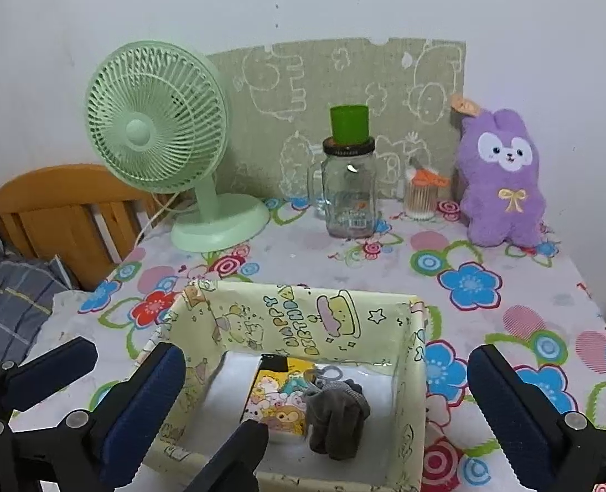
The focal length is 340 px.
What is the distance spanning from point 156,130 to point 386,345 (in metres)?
0.35

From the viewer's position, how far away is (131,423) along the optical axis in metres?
0.07

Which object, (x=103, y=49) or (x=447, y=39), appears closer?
(x=447, y=39)

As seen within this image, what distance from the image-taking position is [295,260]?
47.1 cm

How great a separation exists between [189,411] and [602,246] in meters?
0.81

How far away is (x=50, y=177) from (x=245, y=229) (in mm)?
631

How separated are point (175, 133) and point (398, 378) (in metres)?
0.35

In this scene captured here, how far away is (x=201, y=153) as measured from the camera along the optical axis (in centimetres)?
40.8

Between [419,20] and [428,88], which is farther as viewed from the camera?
[428,88]

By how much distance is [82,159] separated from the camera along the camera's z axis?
69.3 centimetres

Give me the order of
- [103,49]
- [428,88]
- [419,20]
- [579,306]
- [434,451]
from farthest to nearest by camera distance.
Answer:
[103,49]
[428,88]
[419,20]
[579,306]
[434,451]

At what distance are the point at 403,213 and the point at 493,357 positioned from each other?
1.558ft

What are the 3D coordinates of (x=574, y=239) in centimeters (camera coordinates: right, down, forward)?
(56.3, -1.5, 54.5)

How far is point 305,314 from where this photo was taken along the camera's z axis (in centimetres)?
27.4

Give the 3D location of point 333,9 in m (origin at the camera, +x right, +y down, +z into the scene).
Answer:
(0.041, -0.372, 0.442)

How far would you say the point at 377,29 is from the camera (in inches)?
17.59

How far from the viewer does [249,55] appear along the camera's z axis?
51.1cm

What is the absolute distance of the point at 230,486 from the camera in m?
0.08

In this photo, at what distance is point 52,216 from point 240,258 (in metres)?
0.71

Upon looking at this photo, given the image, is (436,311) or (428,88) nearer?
(436,311)

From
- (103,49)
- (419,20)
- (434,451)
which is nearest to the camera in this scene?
(434,451)

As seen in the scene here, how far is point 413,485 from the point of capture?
0.428 ft

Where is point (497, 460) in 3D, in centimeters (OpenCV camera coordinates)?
(15.4, 17.4, 20.2)
